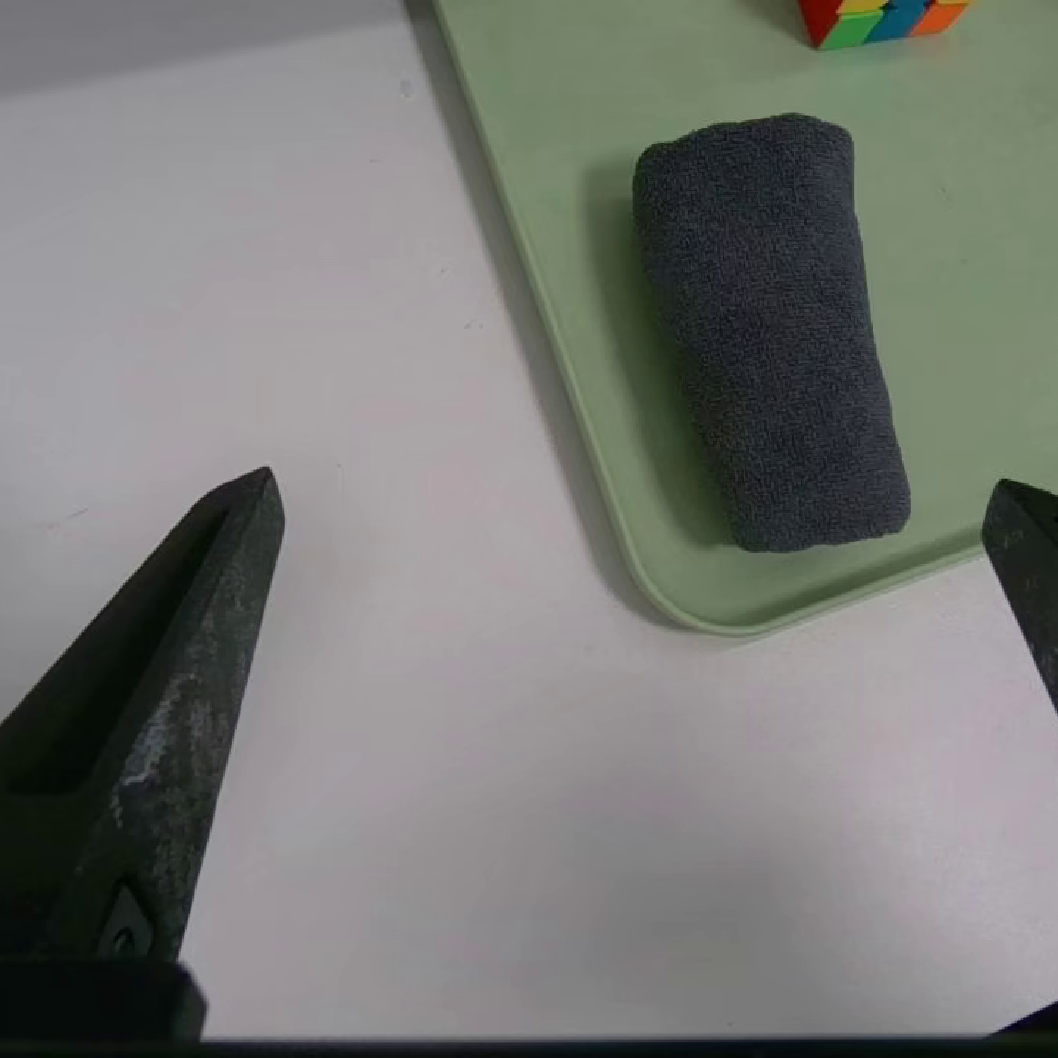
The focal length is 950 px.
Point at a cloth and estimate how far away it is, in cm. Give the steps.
Location: (770, 332)
Edge pixels: (732, 122), (803, 550)
Apparent size = √((803 − 732)² + (550 − 122)²) = 434 px
Real size ≈ 12.6 cm
Depth = focal length × real size ÷ apparent size = 950 × 12.6 ÷ 434 = 27.6 cm
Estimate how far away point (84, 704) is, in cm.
8.5
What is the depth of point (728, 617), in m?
0.294
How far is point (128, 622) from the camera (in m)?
0.094
